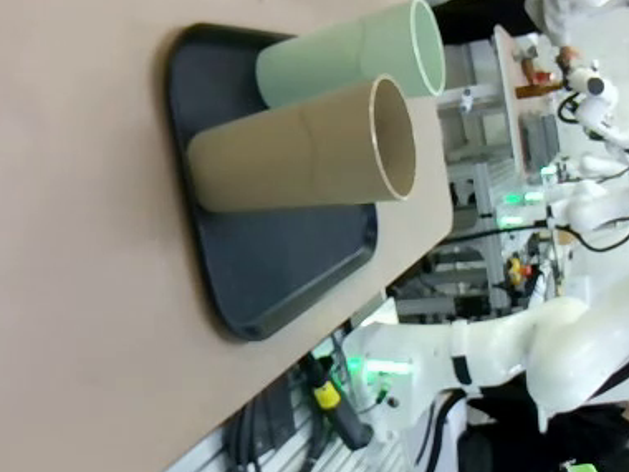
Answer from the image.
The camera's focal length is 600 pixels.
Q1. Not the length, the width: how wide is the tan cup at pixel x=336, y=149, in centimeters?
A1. 7.0 cm

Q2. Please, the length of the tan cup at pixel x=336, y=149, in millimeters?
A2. 165 mm

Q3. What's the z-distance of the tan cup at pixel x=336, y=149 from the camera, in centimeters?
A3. 37.5 cm

